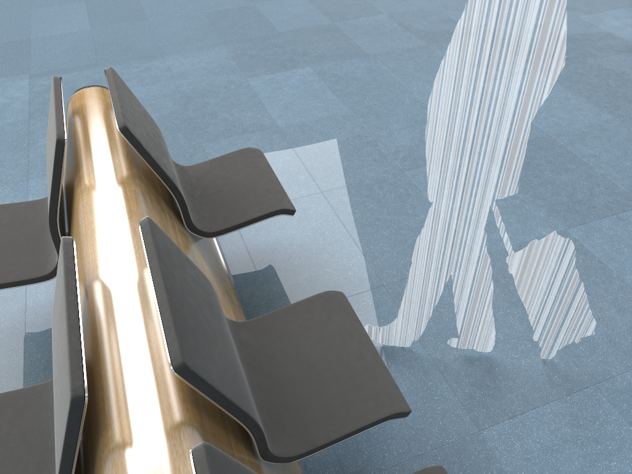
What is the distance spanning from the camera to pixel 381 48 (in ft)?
14.1

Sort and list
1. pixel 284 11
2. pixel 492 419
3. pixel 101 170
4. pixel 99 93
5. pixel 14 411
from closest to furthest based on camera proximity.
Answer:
pixel 14 411, pixel 101 170, pixel 492 419, pixel 99 93, pixel 284 11

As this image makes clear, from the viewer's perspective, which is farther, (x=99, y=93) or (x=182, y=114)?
(x=182, y=114)

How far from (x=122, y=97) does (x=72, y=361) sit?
3.77 ft

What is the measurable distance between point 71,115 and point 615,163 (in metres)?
2.78

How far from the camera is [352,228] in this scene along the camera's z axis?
2.69 m

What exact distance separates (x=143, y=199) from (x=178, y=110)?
209cm

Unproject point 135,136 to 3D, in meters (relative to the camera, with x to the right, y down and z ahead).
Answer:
(-0.58, -0.32, 1.76)

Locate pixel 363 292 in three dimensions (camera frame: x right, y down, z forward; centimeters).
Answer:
(21, 24, 238)

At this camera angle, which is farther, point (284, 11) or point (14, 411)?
point (284, 11)

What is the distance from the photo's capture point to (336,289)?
7.85 ft

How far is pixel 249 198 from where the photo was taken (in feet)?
7.34

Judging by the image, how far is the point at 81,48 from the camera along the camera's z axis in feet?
14.5

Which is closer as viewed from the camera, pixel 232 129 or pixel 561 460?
pixel 561 460

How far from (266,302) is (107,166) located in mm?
908

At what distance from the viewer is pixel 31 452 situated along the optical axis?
1456mm

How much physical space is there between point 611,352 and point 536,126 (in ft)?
5.59

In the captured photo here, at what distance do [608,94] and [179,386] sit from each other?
359 centimetres

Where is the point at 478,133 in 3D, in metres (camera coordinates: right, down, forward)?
(0.45, -0.28, 1.50)

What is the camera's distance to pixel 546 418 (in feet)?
6.28

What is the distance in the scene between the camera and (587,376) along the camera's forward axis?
204 centimetres

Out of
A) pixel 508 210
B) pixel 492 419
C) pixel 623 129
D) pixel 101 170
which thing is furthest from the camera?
pixel 623 129

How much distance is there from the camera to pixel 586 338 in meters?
2.17
